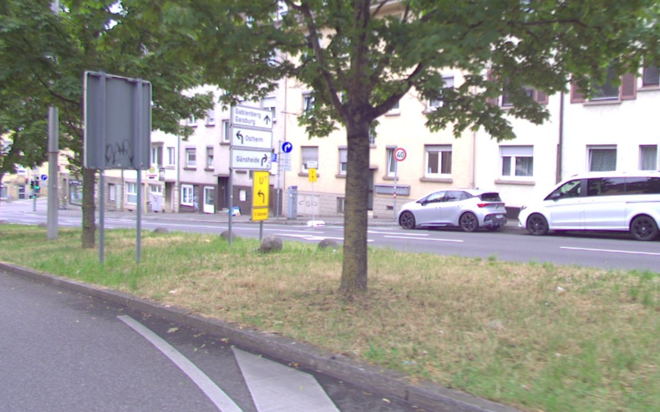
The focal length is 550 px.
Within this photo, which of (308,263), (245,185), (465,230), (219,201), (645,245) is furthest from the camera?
(219,201)

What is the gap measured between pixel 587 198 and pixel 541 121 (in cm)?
967

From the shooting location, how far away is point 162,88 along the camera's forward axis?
12.0 metres

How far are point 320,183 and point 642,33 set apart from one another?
82.2 ft

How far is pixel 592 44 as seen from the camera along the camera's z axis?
6.31 m

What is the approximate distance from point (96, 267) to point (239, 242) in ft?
14.6

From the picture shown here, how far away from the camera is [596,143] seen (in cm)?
1845

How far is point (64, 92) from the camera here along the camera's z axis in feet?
42.5

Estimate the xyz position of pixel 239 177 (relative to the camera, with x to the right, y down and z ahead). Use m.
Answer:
(-5.63, -1.75, 35.73)

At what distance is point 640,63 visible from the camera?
19.2 feet

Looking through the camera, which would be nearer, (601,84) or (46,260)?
(601,84)

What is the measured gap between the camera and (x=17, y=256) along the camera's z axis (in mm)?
12821

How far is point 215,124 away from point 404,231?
2168cm

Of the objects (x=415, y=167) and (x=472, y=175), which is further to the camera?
(x=415, y=167)

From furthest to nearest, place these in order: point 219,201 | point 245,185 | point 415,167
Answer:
point 219,201
point 245,185
point 415,167

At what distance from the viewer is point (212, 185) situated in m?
38.3

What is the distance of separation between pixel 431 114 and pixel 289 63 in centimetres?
228

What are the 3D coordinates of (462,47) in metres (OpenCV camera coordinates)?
(1.09, -1.27, 4.38)

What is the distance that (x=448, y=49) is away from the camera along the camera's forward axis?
172 inches

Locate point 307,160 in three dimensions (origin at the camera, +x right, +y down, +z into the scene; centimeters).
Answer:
(-97, -202, 2555)

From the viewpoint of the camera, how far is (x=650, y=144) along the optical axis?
17.3m

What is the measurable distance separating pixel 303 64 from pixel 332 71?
3.33 ft

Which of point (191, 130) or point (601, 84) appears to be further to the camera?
point (191, 130)
